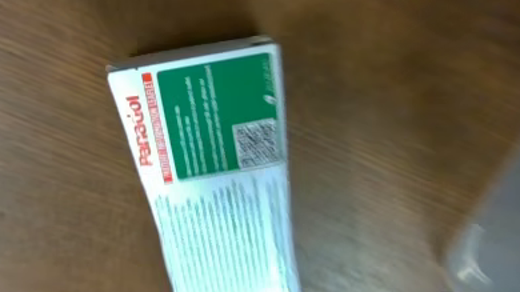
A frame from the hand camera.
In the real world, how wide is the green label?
3.4 centimeters
